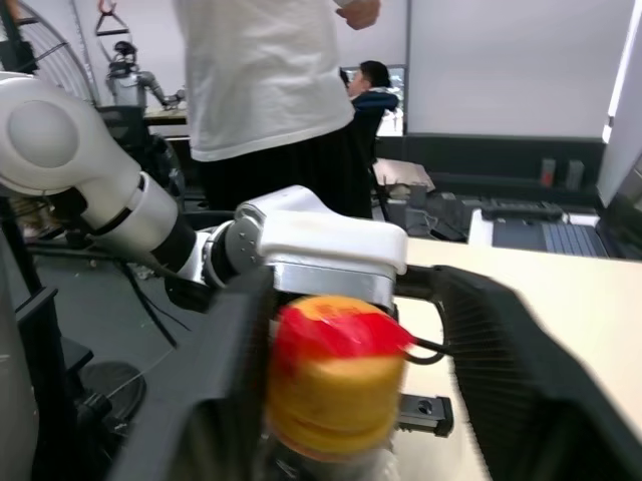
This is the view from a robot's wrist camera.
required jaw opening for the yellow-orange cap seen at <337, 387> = 2.8 centimeters
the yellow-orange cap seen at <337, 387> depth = 7.3 centimeters
